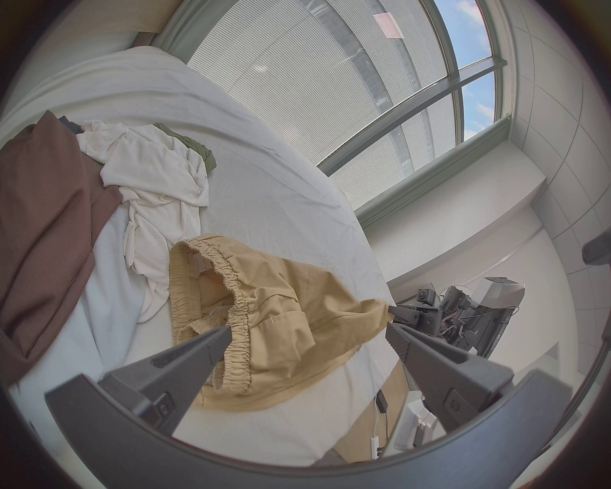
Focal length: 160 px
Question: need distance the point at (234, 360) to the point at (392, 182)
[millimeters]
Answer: 2034 millimeters

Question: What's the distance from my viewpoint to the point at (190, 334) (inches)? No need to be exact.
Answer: 6 inches

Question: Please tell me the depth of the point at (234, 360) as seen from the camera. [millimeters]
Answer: 136 millimeters

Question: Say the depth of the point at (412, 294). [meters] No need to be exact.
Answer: 2.09 meters

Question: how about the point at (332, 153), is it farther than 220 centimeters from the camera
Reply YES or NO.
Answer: NO

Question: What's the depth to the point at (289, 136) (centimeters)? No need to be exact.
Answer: 115 centimeters

